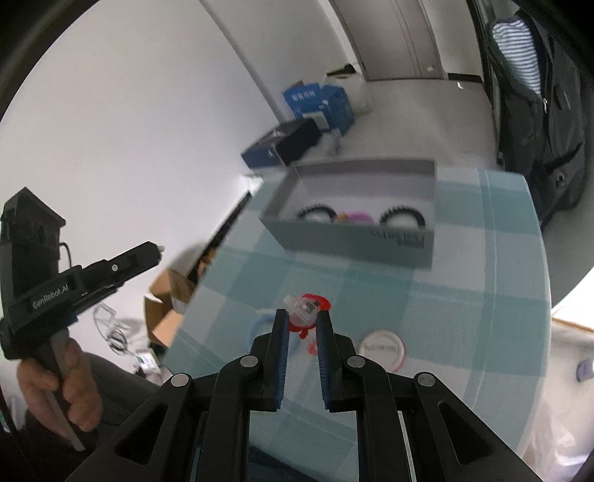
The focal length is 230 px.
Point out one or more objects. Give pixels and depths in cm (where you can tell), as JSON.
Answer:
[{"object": "light blue ring", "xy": [262, 323]}, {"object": "open grey box", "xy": [356, 241], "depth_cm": 21.2}, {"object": "red hair clip", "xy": [310, 308], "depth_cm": 12.6}, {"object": "round white badge", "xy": [382, 350], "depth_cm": 18.0}]

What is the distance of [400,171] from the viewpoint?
0.743ft

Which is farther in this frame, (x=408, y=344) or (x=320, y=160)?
(x=320, y=160)

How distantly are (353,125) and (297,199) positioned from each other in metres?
1.312

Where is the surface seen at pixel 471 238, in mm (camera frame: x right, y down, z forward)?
(177, -20, 194)

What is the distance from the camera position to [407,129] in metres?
1.067

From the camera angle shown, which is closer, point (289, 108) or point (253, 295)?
point (253, 295)

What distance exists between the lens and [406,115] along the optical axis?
1160 millimetres

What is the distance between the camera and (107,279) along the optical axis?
11.9 centimetres

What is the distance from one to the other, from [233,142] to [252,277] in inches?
39.03

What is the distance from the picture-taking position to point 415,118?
110.4 centimetres

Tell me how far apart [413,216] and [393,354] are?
0.494ft

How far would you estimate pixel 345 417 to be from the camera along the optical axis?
161 mm

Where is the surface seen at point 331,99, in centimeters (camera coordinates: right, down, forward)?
(16.0, -91.3, 108.5)

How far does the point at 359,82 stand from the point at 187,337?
1621mm

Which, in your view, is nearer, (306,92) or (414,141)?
(414,141)

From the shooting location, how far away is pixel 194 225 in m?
0.977

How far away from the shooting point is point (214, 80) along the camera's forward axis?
2.666ft
